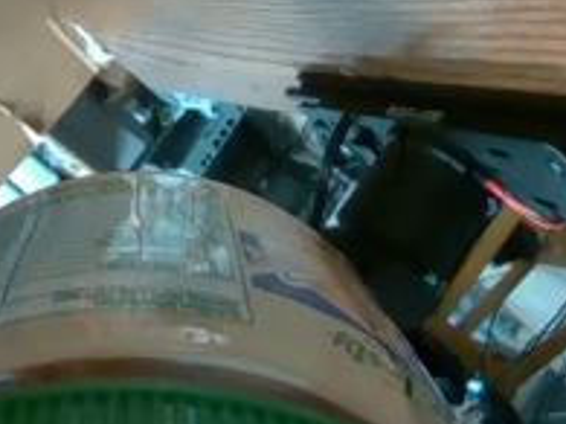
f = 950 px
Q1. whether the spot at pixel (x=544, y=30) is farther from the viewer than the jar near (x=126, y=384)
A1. yes

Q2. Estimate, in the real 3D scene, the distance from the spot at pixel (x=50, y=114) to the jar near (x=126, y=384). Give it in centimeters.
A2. 104.4 cm

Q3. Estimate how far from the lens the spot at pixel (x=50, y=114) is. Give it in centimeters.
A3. Around 107.1 cm.

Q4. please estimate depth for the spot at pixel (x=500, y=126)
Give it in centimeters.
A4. It's roughly 45.8 cm from the lens.

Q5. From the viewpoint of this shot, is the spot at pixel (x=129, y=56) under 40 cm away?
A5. no

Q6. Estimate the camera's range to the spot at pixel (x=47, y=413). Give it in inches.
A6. I'd say 2.6 in.

